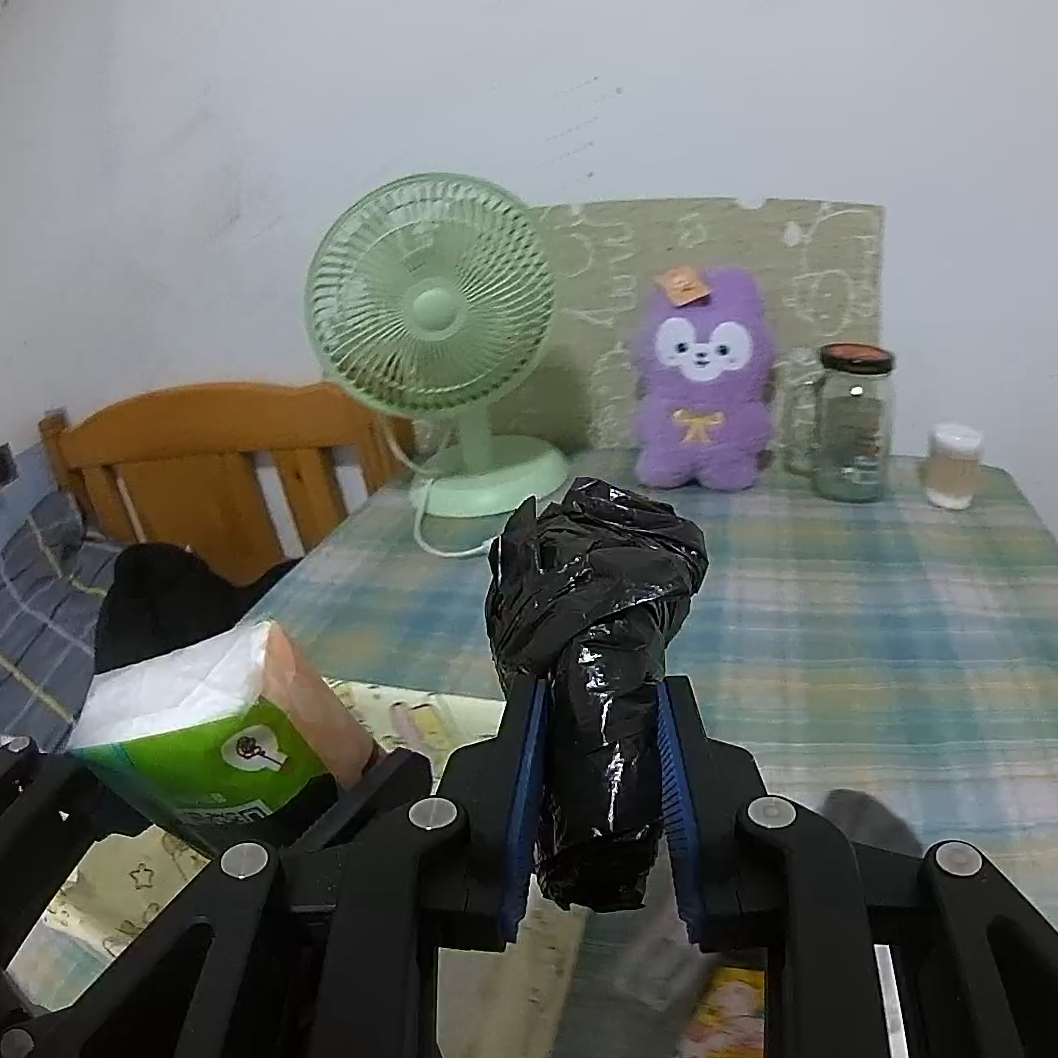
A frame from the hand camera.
Q: will need to grip the purple plush toy near x=705, y=355, how wide is it
In millimetres, please.
A: 123
Q: Compute the depth of the purple plush toy near x=705, y=355 in camera coordinates. In millimetres, please.
A: 559
